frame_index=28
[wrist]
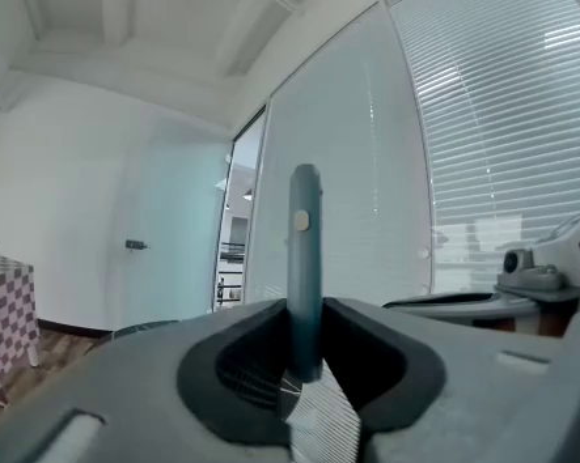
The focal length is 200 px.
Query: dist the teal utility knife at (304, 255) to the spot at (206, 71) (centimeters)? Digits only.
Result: 313.9
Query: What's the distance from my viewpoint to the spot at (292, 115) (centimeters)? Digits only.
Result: 115.1
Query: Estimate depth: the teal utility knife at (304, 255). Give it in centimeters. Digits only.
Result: 9.6
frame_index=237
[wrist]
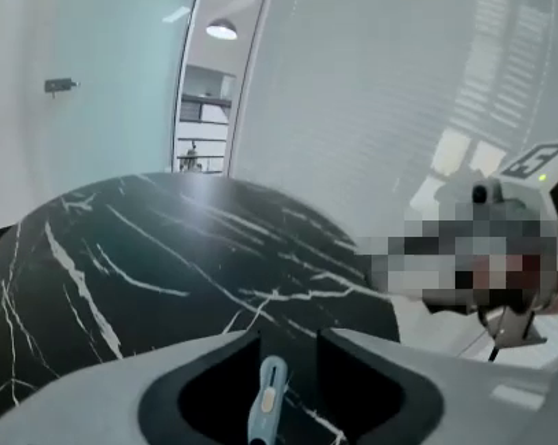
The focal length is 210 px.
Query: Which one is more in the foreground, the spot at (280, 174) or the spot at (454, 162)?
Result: spot at (454, 162)
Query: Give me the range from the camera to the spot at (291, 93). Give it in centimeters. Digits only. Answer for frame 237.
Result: 64.4
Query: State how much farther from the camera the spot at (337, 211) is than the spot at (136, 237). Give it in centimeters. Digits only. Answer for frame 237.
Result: 26.1
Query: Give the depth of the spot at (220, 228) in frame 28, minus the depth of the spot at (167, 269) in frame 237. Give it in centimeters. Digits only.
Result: 188.3
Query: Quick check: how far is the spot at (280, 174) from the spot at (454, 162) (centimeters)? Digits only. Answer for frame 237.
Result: 54.0
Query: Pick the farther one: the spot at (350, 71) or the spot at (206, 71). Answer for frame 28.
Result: spot at (206, 71)
